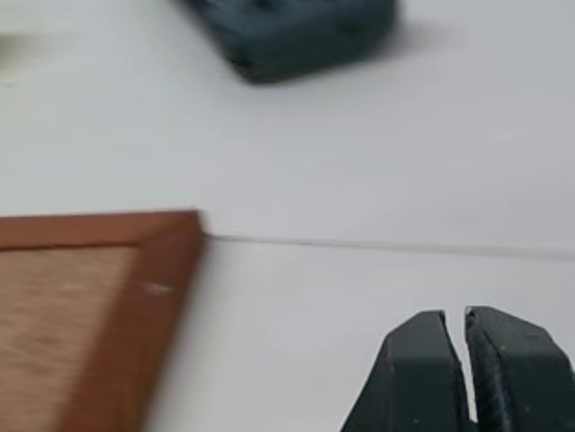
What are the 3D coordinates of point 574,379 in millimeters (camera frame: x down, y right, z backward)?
(17, 29, -71)

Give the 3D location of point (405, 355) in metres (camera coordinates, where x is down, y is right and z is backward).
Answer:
(0.015, 0.013, -0.078)

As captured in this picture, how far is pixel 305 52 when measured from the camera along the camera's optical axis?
0.364 m

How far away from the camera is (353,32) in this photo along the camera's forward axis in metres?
0.371

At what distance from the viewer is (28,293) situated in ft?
0.802

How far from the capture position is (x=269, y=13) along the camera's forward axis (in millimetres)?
363

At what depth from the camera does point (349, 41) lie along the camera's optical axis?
1.220 feet

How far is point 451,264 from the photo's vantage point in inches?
9.38

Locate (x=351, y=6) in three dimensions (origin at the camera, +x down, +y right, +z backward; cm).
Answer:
(-10.4, 3.3, -36.9)

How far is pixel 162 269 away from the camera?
0.793ft

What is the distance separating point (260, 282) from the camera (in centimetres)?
24.5

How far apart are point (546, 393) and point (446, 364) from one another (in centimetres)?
1.1

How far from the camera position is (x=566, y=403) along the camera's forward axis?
68mm
